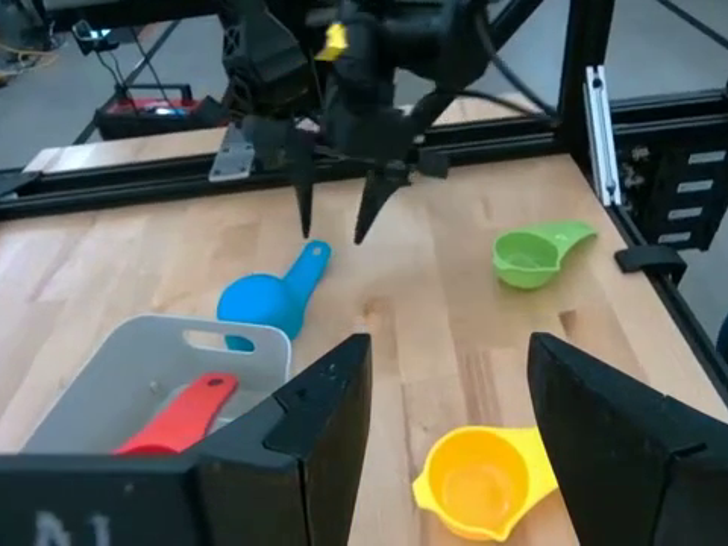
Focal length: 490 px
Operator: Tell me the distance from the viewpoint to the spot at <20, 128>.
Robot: 3.116m
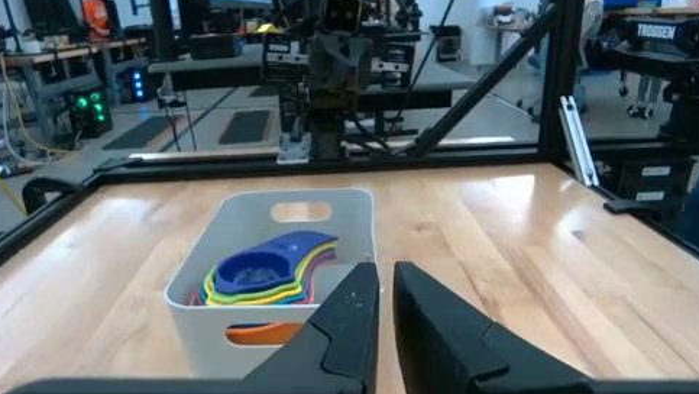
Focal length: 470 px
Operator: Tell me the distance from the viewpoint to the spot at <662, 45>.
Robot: 0.825m
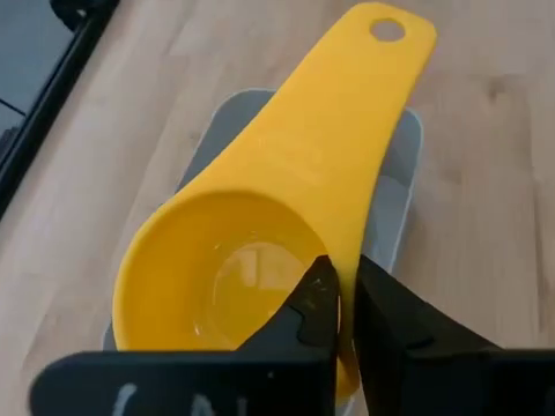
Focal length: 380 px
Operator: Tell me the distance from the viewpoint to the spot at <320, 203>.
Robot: 0.102m
